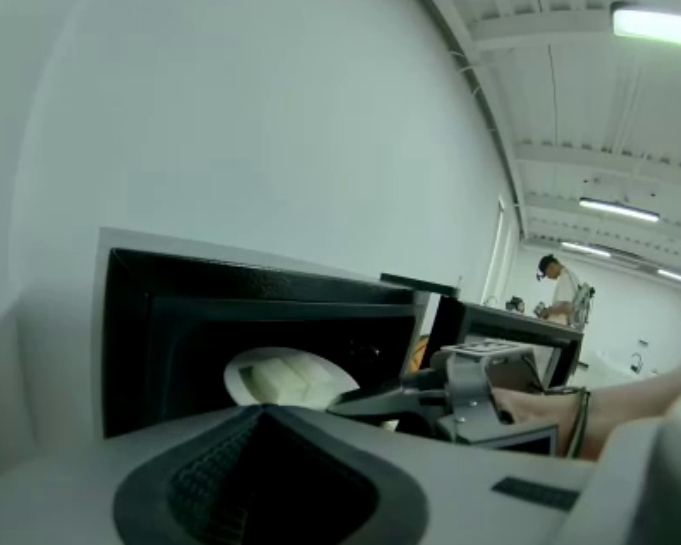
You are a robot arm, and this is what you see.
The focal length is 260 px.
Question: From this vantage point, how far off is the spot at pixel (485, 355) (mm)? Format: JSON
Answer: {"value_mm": 209}

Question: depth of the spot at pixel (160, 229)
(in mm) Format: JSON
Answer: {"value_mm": 471}

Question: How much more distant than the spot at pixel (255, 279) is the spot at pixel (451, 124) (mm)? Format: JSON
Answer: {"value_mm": 1448}

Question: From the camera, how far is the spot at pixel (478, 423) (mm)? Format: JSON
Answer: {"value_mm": 155}

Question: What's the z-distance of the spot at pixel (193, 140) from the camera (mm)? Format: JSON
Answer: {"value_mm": 486}

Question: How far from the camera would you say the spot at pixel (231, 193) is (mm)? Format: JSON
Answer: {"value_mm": 588}

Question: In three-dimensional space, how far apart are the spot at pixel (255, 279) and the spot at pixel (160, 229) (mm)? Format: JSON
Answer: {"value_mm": 485}

